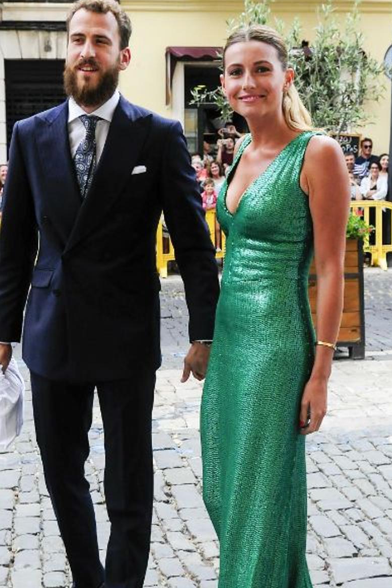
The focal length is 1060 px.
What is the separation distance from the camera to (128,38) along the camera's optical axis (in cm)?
345

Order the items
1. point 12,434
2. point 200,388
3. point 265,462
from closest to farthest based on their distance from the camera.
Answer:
1. point 265,462
2. point 12,434
3. point 200,388

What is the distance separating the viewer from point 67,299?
3.37 meters

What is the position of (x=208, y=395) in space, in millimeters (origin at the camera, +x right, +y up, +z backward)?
(36, -300, -3105)

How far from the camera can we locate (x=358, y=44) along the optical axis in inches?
772

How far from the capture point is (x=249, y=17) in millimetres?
19536

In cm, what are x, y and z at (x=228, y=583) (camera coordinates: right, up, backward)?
(9, -80, -291)

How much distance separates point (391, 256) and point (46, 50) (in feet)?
27.9

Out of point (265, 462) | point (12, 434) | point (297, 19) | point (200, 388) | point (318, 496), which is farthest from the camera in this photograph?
point (297, 19)

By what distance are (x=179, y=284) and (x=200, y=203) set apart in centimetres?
1175

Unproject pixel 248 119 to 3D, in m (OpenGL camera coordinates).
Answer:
(0.15, 0.50, -3.08)

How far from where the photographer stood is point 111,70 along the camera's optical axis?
3354 millimetres

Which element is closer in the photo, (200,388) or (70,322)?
(70,322)

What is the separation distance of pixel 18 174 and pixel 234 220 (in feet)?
2.74

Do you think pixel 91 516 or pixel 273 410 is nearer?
pixel 273 410

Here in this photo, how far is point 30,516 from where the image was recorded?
16.6ft

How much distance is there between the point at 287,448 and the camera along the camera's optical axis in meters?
2.94

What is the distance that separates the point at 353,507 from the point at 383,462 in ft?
2.71

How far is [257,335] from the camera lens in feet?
9.72

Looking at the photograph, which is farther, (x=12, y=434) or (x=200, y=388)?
(x=200, y=388)

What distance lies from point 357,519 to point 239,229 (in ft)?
7.84

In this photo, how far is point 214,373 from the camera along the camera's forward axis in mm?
3103

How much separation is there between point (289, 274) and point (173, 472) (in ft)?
10.0
